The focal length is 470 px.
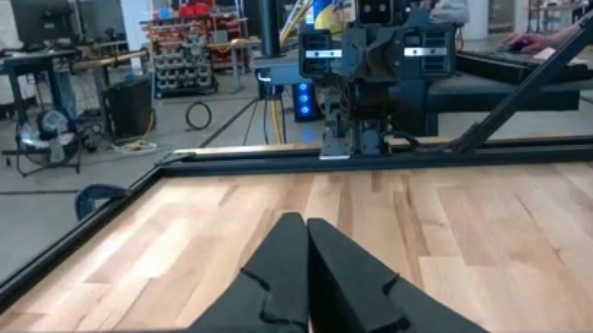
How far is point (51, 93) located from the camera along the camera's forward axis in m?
3.622

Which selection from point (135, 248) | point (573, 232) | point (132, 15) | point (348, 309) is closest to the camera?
point (348, 309)

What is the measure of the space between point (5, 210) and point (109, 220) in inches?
104.03

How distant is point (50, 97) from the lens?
378.6 cm

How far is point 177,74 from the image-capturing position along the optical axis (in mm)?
4460

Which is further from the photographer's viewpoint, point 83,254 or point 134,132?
point 134,132

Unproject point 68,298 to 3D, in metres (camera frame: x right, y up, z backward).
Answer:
(-0.198, -0.115, -0.398)

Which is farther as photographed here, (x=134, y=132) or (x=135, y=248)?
(x=134, y=132)

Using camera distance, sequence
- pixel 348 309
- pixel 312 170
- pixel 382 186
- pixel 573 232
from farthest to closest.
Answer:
pixel 312 170
pixel 382 186
pixel 573 232
pixel 348 309

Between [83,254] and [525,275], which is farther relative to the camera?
[83,254]

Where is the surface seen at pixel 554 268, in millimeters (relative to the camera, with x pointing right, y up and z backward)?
(194, -77, -367)

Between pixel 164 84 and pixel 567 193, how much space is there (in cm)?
438.1

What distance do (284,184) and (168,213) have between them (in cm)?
14.0

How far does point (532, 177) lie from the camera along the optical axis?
506 millimetres

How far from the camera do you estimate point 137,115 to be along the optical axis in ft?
12.551

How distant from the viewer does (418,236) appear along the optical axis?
0.430 m

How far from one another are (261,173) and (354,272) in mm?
543

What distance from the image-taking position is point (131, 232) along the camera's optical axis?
496mm

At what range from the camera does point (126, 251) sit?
0.462m

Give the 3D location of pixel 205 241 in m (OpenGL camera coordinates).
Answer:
(-0.091, -0.074, -0.463)

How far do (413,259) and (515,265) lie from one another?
7.6 centimetres

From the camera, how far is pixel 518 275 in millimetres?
364

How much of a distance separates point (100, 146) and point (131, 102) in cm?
47.7
